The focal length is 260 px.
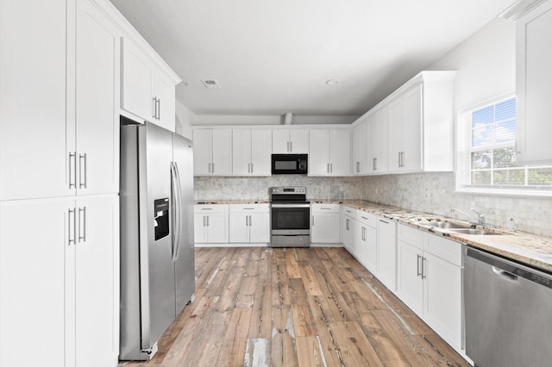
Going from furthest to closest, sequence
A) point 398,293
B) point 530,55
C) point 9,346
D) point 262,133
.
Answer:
1. point 262,133
2. point 398,293
3. point 530,55
4. point 9,346

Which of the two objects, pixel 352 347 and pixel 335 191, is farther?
pixel 335 191

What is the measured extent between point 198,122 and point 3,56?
4691 mm

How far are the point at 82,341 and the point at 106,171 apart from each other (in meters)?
0.97

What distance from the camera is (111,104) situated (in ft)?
5.60

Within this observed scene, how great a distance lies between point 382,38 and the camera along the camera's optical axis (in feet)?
8.40

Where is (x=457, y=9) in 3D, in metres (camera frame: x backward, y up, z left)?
(-2.15, 1.41, -1.48)

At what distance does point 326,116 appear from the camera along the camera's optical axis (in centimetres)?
572

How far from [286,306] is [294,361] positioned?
0.82 meters

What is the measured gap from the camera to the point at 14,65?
1.08 metres

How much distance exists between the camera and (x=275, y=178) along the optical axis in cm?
563

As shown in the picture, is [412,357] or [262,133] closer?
[412,357]

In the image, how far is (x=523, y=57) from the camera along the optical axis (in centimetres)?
157

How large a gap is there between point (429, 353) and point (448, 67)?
279 centimetres

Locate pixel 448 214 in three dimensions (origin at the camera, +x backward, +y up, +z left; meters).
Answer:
(-2.87, -0.34, -1.88)

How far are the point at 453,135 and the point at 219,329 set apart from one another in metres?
2.99

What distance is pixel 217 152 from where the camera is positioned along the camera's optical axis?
5281 mm

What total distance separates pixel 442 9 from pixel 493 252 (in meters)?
1.91

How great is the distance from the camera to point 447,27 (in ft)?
7.84

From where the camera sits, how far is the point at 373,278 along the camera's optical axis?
3.41 metres

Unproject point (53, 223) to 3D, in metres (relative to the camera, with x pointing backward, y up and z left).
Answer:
(-1.27, -0.19, 1.07)

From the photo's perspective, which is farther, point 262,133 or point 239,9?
point 262,133

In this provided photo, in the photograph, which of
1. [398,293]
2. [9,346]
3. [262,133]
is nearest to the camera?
[9,346]
